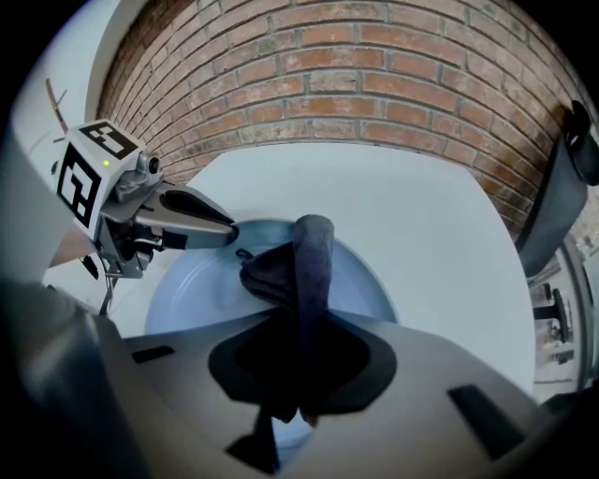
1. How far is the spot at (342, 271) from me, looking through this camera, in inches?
5.0 inches
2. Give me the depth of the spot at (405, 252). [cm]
14.7 centimeters
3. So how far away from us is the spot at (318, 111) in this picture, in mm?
283 millimeters
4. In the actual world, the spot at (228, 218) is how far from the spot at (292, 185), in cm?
13.6 centimeters
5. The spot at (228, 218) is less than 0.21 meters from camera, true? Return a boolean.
true
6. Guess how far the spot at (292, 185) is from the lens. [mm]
247 millimeters
